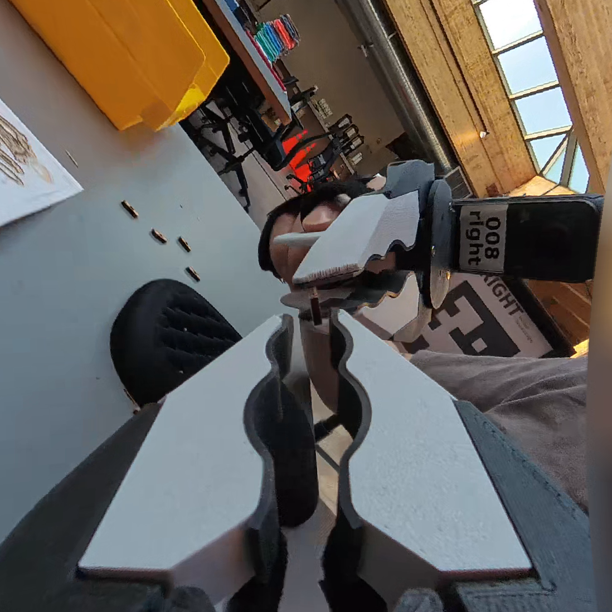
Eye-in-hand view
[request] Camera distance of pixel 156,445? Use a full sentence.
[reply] Relative to the camera, pixel 156,445 sits at a depth of 3.3 inches.
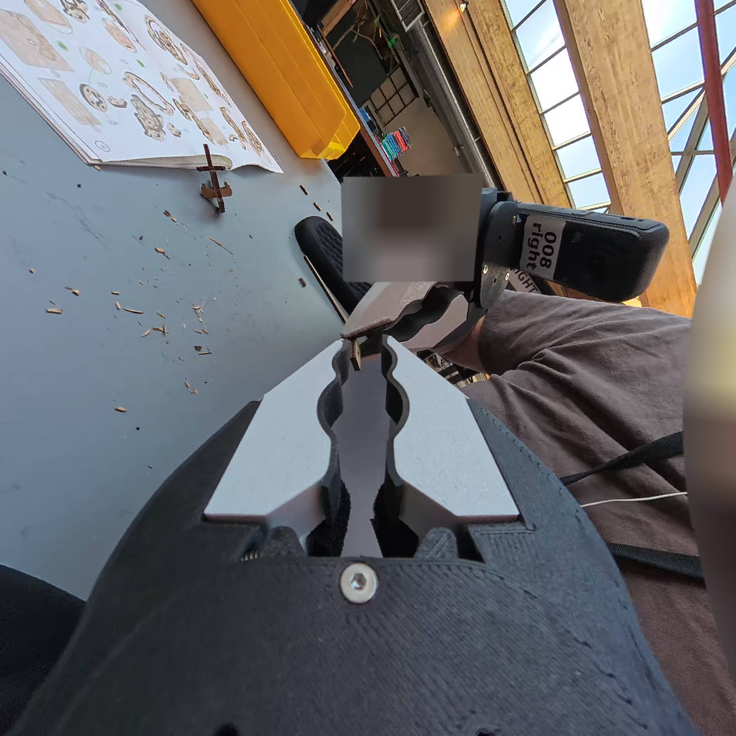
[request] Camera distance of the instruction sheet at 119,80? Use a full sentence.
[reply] Relative to the camera, the instruction sheet at 119,80 sits at a depth of 7.7 inches.
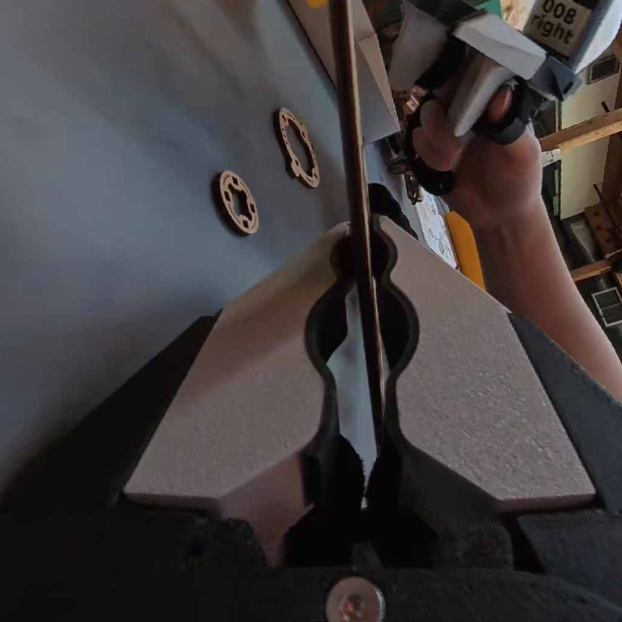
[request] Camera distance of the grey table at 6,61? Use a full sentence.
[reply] Relative to the camera, the grey table at 6,61 sits at a depth of 3.9 inches.
